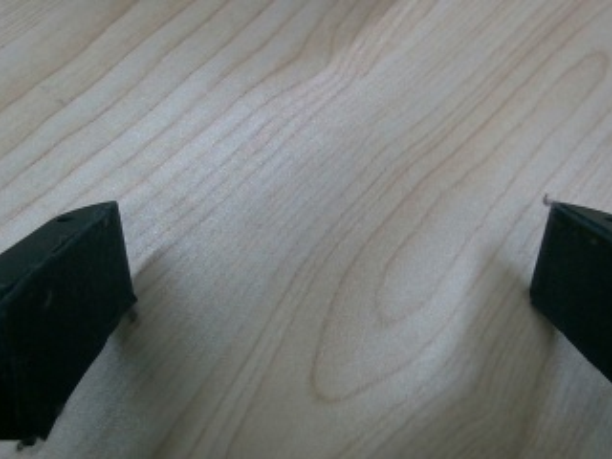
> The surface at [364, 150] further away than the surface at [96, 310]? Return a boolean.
True
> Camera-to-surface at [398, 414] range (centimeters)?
Around 8.8 centimeters.
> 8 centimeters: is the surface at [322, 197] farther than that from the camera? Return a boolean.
True
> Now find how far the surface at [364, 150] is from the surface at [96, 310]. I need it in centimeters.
Around 7.3 centimeters.
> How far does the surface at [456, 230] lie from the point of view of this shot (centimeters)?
Around 10.3 centimeters.
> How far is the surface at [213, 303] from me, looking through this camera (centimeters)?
Around 9.5 centimeters.
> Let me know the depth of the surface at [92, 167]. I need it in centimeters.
Around 10.6 centimeters.
